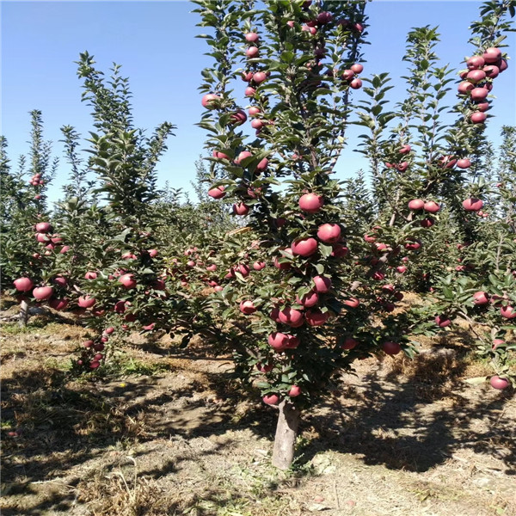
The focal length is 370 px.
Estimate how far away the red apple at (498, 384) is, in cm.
412.9
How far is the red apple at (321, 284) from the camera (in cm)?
315.9
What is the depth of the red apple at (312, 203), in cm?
305.7
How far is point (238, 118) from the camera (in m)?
3.666
